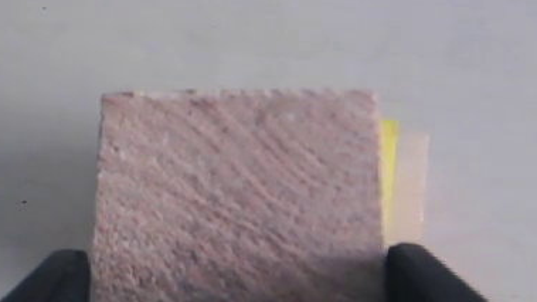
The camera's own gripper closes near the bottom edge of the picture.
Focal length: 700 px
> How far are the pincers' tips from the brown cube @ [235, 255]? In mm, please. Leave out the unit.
8
